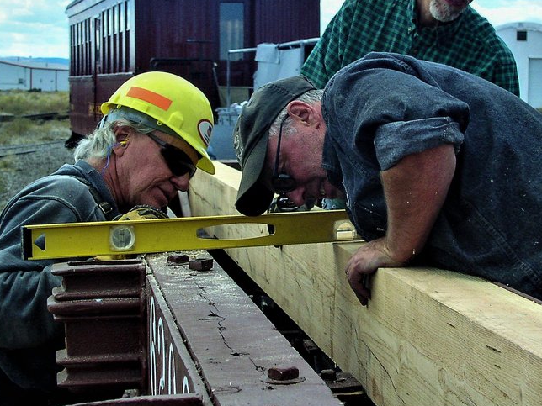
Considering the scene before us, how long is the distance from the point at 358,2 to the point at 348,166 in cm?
180

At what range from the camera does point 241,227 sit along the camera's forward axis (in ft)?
13.7

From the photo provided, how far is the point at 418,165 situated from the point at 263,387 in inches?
27.6

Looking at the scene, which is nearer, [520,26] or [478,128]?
[478,128]

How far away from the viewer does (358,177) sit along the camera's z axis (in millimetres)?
2586

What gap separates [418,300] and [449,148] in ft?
1.29

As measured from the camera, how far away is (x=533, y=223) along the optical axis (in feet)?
7.83

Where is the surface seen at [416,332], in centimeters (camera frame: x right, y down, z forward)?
(33, 30, 219)

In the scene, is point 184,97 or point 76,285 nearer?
point 76,285

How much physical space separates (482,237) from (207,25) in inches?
560

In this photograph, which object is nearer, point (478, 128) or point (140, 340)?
point (478, 128)

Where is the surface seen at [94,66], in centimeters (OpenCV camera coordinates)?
(-392, -303, 2106)

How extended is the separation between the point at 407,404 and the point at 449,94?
0.82m

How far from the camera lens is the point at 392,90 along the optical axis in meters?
2.40

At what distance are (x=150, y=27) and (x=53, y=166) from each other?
6.18 m

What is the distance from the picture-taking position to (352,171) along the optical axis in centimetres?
262

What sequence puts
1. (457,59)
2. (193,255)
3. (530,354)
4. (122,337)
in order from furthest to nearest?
(457,59), (193,255), (122,337), (530,354)

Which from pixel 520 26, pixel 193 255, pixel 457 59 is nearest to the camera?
pixel 193 255

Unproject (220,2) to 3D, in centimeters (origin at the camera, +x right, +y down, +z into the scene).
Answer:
(-87, -349, 1640)

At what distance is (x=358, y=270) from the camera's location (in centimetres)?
249

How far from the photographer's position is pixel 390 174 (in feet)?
7.69

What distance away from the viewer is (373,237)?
2.67 metres

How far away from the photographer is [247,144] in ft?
9.83
